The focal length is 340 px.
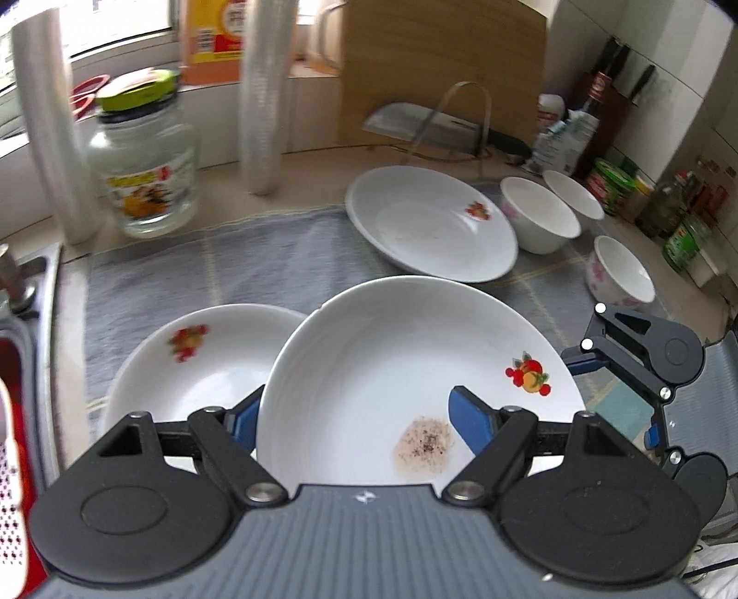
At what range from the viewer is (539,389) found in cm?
17.6

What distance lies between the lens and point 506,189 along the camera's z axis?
381mm

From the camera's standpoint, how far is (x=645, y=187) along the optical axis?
0.506m

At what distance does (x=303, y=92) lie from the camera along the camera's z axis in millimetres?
359

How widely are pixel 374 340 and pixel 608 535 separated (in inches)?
5.49

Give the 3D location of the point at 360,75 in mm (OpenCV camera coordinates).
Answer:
(-5, -249, 305)

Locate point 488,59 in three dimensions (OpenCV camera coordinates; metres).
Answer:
(0.169, -0.342, 0.358)

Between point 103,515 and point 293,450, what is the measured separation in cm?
9.3

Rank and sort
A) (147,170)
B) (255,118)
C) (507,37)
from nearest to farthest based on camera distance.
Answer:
(147,170)
(255,118)
(507,37)

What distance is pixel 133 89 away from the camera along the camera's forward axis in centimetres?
18.5

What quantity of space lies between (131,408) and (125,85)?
249 millimetres

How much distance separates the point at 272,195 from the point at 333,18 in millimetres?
219

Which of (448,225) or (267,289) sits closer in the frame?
(267,289)

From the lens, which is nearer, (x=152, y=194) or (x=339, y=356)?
(x=339, y=356)

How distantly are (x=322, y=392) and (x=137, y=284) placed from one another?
0.215 meters

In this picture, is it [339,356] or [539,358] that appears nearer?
[339,356]

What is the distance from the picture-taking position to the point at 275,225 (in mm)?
321

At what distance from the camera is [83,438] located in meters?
0.170

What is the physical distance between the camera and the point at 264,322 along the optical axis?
8.80 inches

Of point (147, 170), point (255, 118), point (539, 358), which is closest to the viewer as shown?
point (539, 358)

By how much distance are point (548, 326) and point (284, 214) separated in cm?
29.4

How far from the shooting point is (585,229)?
1.373 ft

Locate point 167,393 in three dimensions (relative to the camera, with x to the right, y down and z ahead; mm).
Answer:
(-131, 56, 197)
